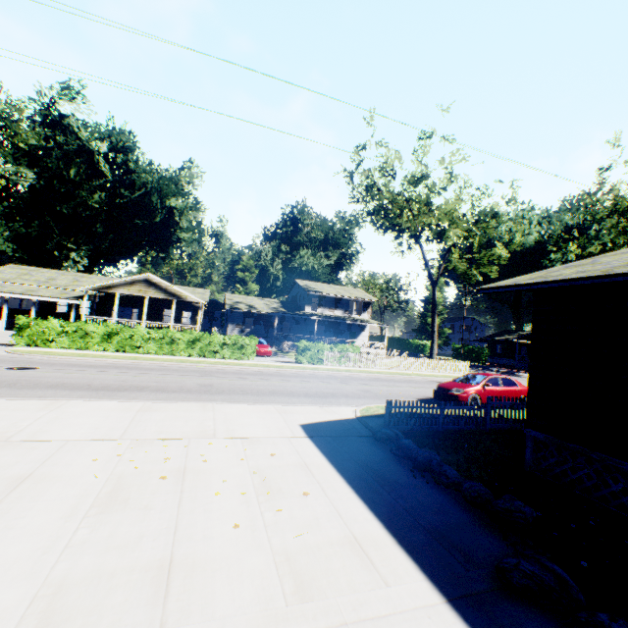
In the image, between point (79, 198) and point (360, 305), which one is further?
point (79, 198)

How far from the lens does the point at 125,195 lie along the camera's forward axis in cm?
5669

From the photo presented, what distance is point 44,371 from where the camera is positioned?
13.5 m

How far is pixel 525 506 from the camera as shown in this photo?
205 inches

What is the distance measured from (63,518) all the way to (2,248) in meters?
61.5

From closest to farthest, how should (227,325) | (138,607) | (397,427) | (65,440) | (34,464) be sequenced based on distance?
(138,607) → (34,464) → (65,440) → (397,427) → (227,325)

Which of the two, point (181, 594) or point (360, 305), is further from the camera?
point (360, 305)

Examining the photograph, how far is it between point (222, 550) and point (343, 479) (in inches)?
117

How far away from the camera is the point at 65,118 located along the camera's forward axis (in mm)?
50562

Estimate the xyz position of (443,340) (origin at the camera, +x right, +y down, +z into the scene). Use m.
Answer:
(27.02, 5.44, 65.75)

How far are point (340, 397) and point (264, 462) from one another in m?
7.70

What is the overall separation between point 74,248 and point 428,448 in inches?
2589

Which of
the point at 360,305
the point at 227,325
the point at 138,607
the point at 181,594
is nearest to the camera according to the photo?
the point at 138,607

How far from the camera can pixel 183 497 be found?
17.1ft

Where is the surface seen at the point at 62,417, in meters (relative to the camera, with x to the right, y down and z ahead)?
(-6.54, 2.69, 8.16)

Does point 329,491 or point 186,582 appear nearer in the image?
point 186,582

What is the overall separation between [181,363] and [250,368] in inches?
166

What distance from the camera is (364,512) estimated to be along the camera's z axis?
17.4 feet

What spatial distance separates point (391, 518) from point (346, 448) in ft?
9.66

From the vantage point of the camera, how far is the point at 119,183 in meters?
54.1

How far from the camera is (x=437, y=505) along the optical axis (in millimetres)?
5777

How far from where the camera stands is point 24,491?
4.96 metres

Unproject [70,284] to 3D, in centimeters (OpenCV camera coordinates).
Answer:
(-2575, -316, 3316)
